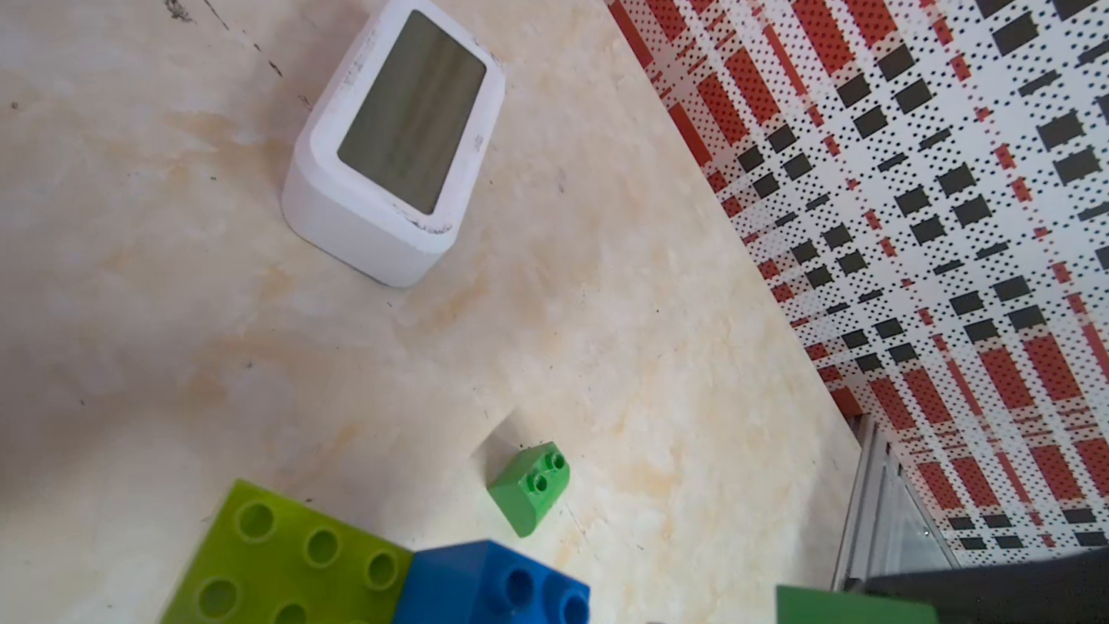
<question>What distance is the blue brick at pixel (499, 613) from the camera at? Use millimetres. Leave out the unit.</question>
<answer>109</answer>
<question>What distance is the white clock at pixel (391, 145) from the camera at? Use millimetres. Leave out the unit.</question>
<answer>237</answer>
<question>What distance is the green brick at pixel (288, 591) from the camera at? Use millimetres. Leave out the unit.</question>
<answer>119</answer>
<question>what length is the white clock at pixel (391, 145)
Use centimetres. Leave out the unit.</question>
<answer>14</answer>
